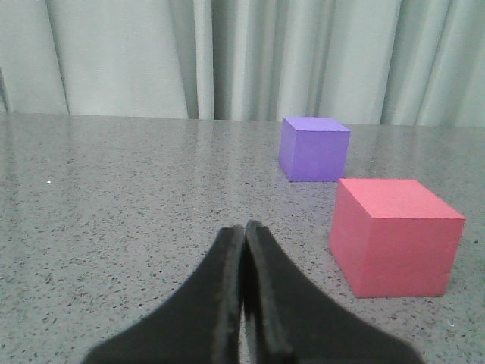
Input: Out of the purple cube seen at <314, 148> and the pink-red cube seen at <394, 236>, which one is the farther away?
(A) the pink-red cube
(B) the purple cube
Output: B
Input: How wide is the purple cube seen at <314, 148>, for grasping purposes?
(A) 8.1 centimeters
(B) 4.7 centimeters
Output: A
